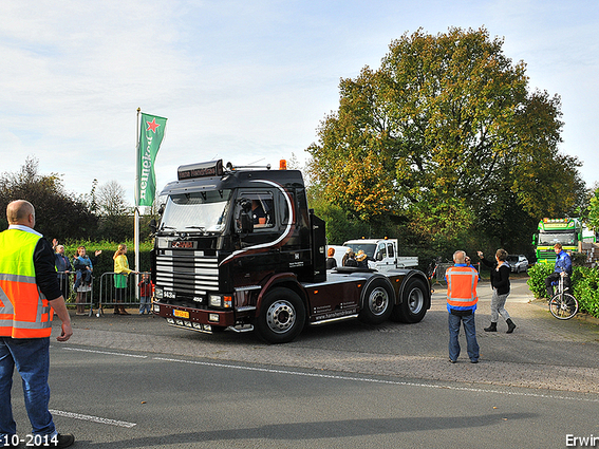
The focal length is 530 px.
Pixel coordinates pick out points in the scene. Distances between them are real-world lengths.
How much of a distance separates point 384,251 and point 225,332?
11.9 meters

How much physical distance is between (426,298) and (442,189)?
18.8 m

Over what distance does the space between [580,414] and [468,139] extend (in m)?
27.4

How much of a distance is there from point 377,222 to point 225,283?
22.3m

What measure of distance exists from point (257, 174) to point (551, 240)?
2599cm

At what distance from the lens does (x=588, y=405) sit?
5997mm

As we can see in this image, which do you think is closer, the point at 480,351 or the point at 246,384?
the point at 246,384

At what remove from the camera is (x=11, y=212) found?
14.5 ft

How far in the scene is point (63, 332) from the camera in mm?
4485

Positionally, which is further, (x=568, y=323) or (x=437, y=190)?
(x=437, y=190)

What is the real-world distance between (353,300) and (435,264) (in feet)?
57.7

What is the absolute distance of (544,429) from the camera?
509cm

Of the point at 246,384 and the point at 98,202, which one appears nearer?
the point at 246,384

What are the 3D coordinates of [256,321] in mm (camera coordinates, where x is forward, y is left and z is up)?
(9616, 783, -1762)

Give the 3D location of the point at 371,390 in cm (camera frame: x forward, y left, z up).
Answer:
(660, -90, -208)

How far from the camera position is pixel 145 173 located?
53.7ft

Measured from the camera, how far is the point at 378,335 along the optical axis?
10978 millimetres

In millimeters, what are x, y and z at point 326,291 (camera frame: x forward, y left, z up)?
(10685, -557, -1345)

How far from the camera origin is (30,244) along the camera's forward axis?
4.33 meters

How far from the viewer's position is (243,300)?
30.9 ft

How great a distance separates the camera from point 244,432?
4956 millimetres

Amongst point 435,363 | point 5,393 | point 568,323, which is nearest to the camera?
point 5,393

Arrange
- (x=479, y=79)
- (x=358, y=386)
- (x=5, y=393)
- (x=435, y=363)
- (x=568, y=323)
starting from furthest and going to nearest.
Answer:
(x=479, y=79), (x=568, y=323), (x=435, y=363), (x=358, y=386), (x=5, y=393)
